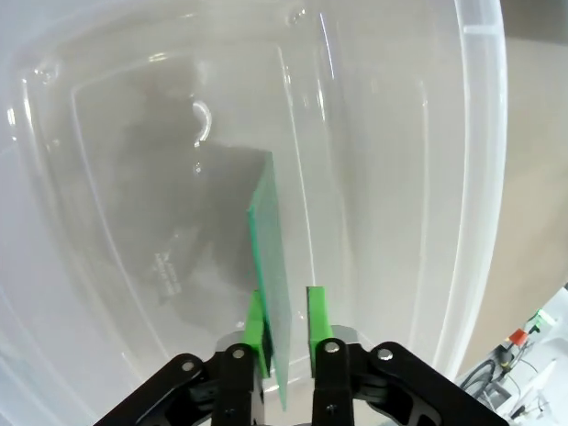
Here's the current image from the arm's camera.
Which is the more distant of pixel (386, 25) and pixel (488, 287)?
Pixel (488, 287)

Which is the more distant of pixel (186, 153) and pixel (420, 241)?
Pixel (420, 241)

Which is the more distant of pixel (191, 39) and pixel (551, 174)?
Pixel (551, 174)

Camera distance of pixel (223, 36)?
15.3 centimeters

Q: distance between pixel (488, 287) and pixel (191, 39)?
38.8 centimeters

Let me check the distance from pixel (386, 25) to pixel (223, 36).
10.4 centimeters

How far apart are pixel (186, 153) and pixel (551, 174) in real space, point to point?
41.2 centimeters

